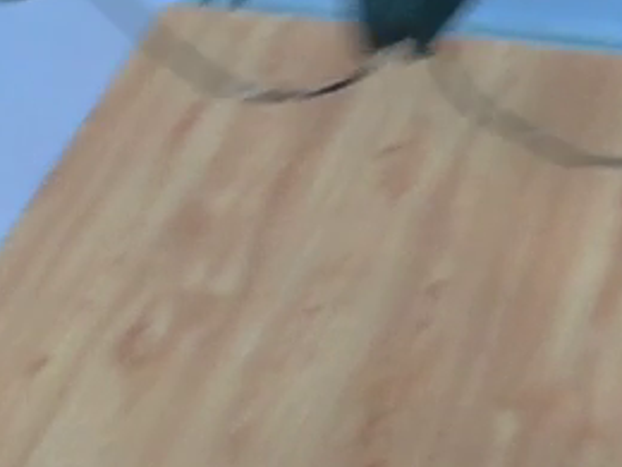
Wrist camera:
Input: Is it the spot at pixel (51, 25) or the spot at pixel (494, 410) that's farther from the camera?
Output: the spot at pixel (51, 25)
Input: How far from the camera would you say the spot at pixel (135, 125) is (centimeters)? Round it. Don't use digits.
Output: eighty-eight centimetres
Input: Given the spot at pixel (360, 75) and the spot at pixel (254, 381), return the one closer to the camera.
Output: the spot at pixel (254, 381)
